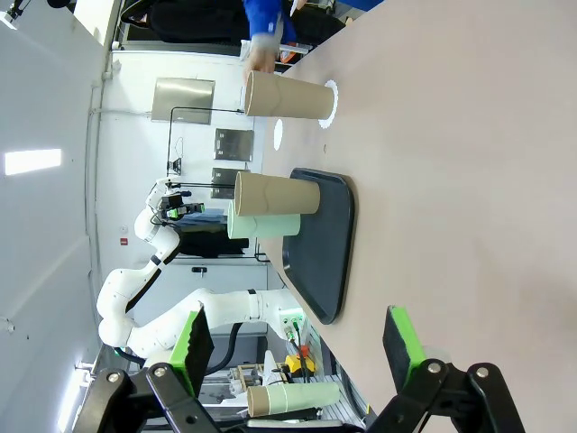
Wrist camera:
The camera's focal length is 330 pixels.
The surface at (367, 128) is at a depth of 465mm.
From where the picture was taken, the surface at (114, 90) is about 3530mm away.
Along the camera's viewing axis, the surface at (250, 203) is 584mm out.
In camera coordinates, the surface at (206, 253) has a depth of 4329mm.
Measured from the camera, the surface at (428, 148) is 334mm away.
